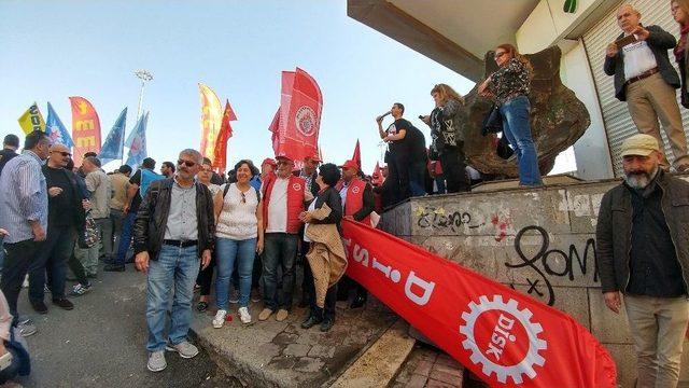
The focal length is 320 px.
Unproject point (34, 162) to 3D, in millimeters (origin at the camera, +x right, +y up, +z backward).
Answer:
(-3624, 372, -3707)

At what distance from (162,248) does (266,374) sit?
1659 millimetres

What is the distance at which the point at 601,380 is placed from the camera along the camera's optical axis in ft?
7.77

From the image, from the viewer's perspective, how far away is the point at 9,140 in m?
4.64

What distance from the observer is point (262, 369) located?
2992 millimetres

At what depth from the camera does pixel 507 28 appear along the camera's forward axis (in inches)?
349

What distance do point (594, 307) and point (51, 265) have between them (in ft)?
21.1

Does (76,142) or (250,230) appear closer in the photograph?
(250,230)

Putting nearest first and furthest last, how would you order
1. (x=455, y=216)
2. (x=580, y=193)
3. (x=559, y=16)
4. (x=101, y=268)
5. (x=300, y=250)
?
(x=580, y=193)
(x=455, y=216)
(x=300, y=250)
(x=101, y=268)
(x=559, y=16)

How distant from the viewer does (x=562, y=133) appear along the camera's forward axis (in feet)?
21.3

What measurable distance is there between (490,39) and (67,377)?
1147cm

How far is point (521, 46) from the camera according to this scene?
856 centimetres

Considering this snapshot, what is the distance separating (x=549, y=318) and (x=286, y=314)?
2924 mm

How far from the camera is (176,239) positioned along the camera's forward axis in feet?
11.0

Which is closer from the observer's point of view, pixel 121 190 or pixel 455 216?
pixel 455 216

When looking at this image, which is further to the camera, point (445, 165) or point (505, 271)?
point (445, 165)

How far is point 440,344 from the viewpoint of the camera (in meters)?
3.30

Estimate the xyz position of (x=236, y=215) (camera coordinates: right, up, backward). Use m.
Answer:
(-1.37, -0.27, -4.00)

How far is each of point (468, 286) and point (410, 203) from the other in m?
1.46

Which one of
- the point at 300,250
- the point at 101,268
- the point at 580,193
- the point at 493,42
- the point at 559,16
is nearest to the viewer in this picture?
the point at 580,193

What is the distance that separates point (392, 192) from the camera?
227 inches

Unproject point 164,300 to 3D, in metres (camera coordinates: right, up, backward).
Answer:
(-1.86, -1.10, -3.27)

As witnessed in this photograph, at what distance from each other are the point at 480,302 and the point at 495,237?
0.90 m
